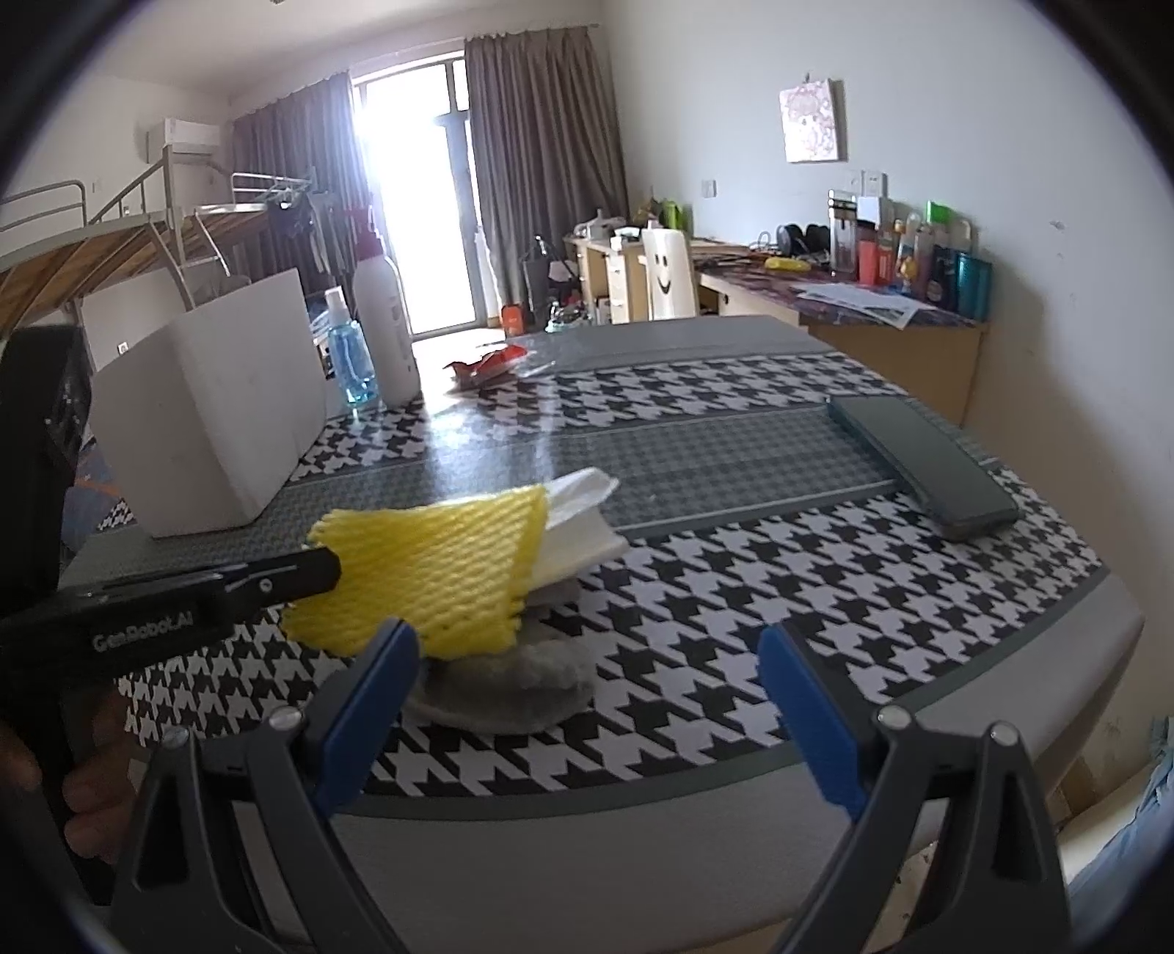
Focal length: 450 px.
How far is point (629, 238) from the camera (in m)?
1.68
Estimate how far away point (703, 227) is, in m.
2.00
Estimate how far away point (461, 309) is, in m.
3.60
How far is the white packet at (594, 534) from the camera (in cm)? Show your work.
Real size ≈ 3.1 cm
Endpoints: (546, 526), (623, 539)
Apparent size = √((623 - 546)² + (539 - 526)²) = 78 px
Depth = focal length × real size / apparent size = 450 × 3.1 / 78 = 17.9 cm
